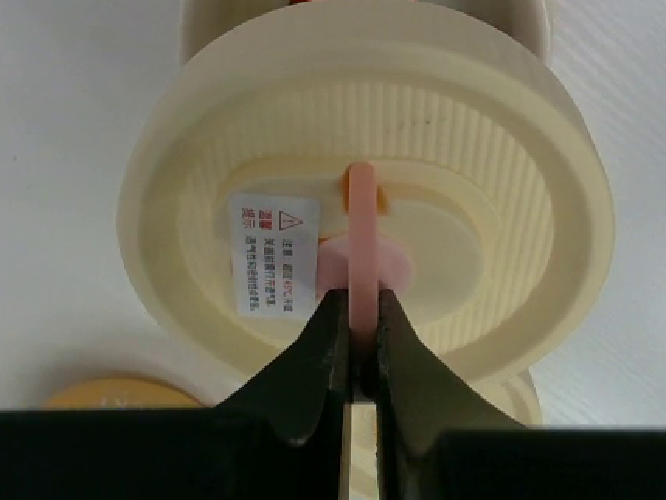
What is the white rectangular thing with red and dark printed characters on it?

It is a printed warning label.

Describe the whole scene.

A cream lid with a ribbed surface and a printed sticker sits in the middle of a pale tabletop. A dark gripper reaches in from the bottom, with a narrow pink piece between its jaws. Parts of other cream items show above and below the lid, and something yellow-orange is at the lower left.

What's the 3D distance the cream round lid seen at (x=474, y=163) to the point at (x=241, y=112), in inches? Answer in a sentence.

Taking depth into account, the cream round lid seen at (x=474, y=163) and the point at (x=241, y=112) are 2 inches apart.

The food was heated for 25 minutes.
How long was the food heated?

The food was heated for 25 minutes.

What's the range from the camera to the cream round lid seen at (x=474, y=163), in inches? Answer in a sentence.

The distance from the camera to the cream round lid seen at (x=474, y=163) comes out to 5 inches.

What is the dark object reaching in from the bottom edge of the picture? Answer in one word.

Gripper

